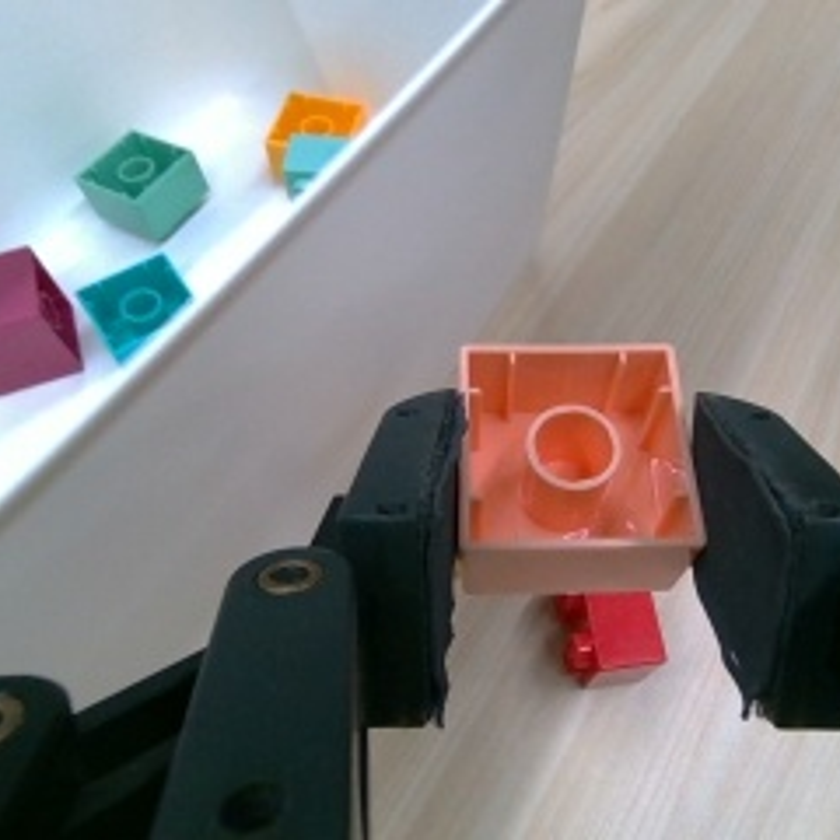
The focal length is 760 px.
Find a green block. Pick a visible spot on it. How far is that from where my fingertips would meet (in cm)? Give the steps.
Where the fingertips would meet: at (578, 470), depth ≈ 11.4 cm
Green block: at (145, 187), depth ≈ 28.1 cm
Forward = object depth - fingertip depth = 28.1 - 11.4 = 16.7 cm
Right of the fingertips ≈ -14.7 cm
Down from the fingertips ≈ -9.4 cm
Total distance = √(forward² + right² + down²) = √(16.7² + (-14.7)² + (-9.4)²) = 24.2 cm
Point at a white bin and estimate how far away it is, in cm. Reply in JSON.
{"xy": [15, 533], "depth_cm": 9.9}
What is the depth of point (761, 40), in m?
0.389
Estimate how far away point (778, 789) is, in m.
0.221
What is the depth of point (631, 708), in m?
0.228
